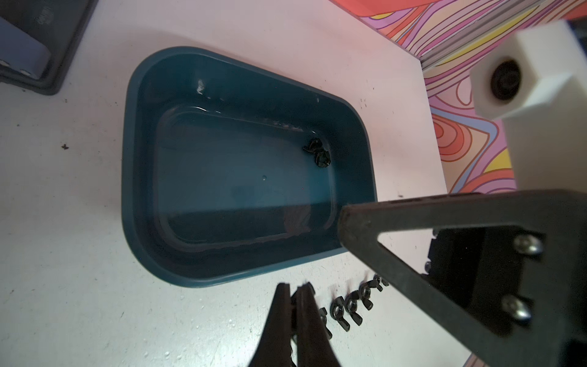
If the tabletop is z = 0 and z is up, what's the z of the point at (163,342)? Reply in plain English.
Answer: The point at (163,342) is 0.0 inches above the tabletop.
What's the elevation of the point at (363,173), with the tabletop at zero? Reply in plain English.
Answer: Relative to the tabletop, the height of the point at (363,173) is 1.7 inches.
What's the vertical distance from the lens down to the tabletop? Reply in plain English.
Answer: The lens's height over the tabletop is 8.5 inches.
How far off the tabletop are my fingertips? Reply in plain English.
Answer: The tool tip's height over the tabletop is 5.1 inches.
